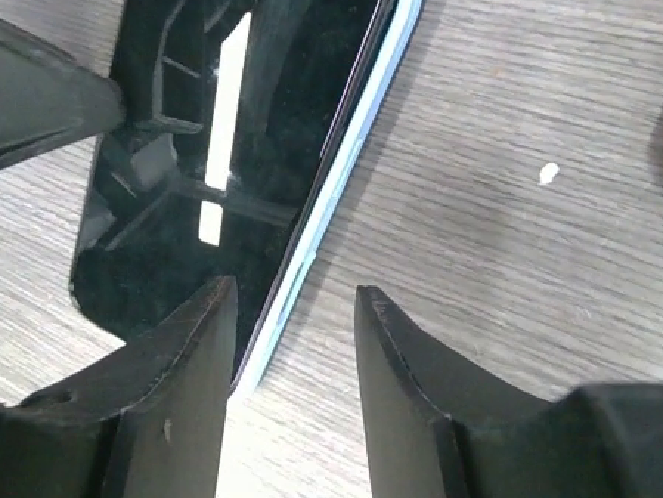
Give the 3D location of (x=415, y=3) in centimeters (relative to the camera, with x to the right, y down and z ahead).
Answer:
(2.0, -5.9, 13.8)

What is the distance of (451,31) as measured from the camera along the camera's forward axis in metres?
0.147

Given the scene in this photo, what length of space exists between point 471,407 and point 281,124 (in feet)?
0.330

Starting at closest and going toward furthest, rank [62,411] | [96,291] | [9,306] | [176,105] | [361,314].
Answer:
[62,411] < [361,314] < [176,105] < [96,291] < [9,306]

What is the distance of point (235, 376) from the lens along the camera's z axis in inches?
7.17

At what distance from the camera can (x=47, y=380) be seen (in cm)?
24.3

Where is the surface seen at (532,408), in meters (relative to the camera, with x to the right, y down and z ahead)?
(0.025, 0.020, 0.074)

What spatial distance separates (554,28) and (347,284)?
8.8 centimetres

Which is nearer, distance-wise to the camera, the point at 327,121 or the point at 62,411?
the point at 62,411

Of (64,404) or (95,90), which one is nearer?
(64,404)

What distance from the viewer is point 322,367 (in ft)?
0.612

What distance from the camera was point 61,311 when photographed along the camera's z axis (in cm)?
22.9

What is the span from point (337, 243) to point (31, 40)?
9.9 cm

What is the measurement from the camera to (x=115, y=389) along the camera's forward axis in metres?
0.079

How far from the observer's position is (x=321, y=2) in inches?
5.60

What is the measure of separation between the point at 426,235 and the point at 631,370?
62 millimetres

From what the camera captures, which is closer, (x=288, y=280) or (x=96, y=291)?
(x=288, y=280)

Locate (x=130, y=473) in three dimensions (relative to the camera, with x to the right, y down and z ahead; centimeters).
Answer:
(-2.2, 2.5, 6.4)

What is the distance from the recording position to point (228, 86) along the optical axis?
0.518 ft

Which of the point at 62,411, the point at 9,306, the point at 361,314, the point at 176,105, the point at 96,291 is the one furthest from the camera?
the point at 9,306

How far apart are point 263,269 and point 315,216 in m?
0.023

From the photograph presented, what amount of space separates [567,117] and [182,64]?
10.4 cm

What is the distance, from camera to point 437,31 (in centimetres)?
14.9
